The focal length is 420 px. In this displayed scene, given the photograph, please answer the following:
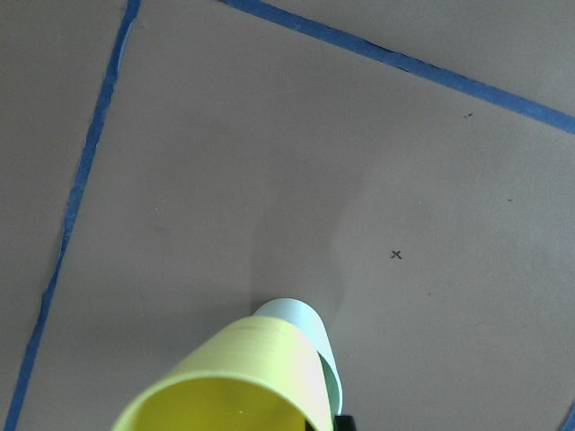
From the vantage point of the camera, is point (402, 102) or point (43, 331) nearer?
point (402, 102)

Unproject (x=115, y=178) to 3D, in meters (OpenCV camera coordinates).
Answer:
(-0.128, -0.027, 0.307)

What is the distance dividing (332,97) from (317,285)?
13.5cm

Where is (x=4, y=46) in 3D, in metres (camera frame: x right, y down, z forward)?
(-0.207, -0.122, 0.300)

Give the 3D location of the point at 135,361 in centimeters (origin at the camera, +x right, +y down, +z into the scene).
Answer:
(-12.1, 11.6, 32.8)

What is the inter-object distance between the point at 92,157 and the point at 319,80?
175mm

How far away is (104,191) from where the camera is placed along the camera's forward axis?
310 millimetres

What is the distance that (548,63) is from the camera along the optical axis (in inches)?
10.63

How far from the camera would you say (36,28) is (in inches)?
11.67

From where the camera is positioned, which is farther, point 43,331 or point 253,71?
point 43,331

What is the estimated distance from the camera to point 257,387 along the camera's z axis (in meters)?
0.177

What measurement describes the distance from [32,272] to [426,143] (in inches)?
12.27

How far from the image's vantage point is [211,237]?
307 millimetres

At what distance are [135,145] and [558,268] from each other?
0.313 m

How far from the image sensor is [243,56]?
0.940ft

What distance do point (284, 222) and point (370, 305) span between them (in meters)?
0.088

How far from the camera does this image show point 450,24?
10.71 inches

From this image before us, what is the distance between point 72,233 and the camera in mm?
317

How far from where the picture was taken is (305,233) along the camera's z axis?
11.84 inches

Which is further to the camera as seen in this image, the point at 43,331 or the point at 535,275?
the point at 43,331

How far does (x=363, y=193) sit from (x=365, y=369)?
13.3cm
